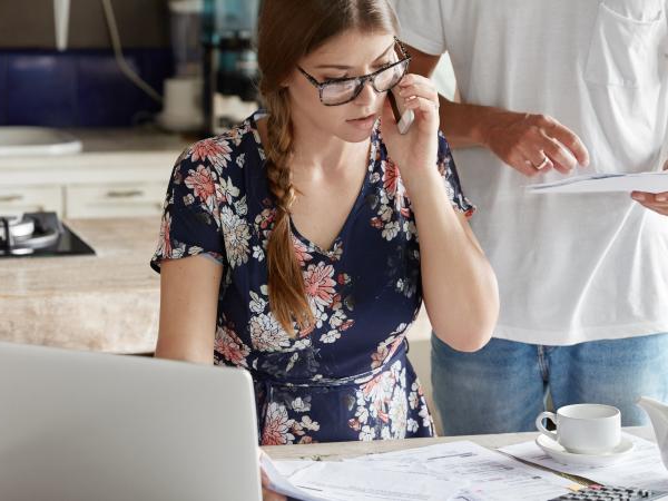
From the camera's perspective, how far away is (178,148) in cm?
431

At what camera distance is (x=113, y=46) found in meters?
4.84

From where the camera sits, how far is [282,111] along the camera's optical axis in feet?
5.72

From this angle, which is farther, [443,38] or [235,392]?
[443,38]

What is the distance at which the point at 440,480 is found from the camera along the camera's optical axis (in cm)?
151

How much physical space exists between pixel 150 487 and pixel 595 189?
0.79 m

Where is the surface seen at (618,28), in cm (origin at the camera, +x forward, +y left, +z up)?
(192, -46, 36)

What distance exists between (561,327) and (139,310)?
92 cm

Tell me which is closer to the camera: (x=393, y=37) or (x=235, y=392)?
(x=235, y=392)

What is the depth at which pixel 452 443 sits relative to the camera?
5.45 ft

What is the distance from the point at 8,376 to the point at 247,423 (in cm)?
25

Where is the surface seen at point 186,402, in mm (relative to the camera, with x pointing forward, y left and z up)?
(1142, 140, -144)

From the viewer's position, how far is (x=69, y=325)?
7.94 feet

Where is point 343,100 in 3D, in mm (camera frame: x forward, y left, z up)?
(1635, -13, 204)

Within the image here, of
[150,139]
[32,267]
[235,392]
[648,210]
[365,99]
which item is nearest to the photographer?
[235,392]

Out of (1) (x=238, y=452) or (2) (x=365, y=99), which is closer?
(1) (x=238, y=452)

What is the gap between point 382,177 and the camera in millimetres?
1841

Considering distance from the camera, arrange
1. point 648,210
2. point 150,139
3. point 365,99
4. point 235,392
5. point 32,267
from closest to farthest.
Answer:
point 235,392 → point 365,99 → point 648,210 → point 32,267 → point 150,139

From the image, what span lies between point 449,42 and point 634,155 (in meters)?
0.36

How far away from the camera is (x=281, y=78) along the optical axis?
1692 millimetres

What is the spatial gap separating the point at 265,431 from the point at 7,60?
332 centimetres

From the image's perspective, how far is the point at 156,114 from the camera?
488cm

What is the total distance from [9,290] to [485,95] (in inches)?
41.5
